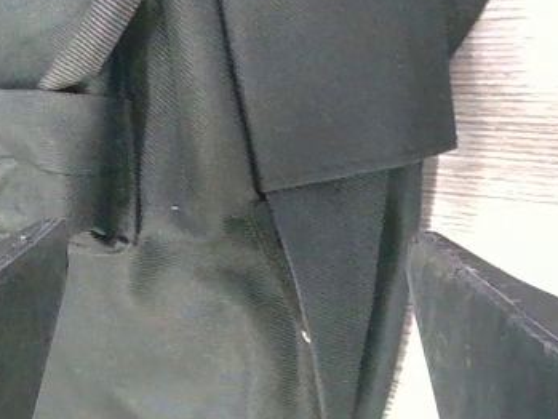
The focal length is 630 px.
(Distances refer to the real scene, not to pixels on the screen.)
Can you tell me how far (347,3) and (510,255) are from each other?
0.329 feet

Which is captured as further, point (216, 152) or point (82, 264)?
point (82, 264)

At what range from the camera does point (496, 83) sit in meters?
0.200

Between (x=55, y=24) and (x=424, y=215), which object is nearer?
(x=55, y=24)

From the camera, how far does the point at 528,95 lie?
0.197 m

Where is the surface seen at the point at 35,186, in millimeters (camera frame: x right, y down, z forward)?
(-73, -7, 185)

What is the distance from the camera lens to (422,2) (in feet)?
0.577

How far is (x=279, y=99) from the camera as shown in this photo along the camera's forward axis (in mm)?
166

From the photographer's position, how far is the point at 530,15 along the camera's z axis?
0.192 metres

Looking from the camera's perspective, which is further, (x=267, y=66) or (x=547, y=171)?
(x=547, y=171)

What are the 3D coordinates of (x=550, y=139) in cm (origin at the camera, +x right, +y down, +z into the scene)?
(8.4, -2.2, 19.7)

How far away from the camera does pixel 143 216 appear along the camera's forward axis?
0.599ft

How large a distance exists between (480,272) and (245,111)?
7.8 cm

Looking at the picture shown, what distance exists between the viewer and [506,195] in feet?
0.678

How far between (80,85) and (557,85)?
0.142 m

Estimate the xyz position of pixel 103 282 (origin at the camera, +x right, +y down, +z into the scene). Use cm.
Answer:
(-6.1, 2.5, 21.8)

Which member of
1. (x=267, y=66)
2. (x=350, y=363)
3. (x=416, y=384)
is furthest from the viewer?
(x=416, y=384)

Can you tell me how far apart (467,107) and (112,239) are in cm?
12.1

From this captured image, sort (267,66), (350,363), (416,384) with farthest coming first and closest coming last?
(416,384) > (350,363) > (267,66)

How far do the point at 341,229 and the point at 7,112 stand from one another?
0.105m

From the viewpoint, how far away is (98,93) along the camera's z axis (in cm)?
17.1

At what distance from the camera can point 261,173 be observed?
16.9 cm

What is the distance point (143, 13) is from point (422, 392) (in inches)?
6.52
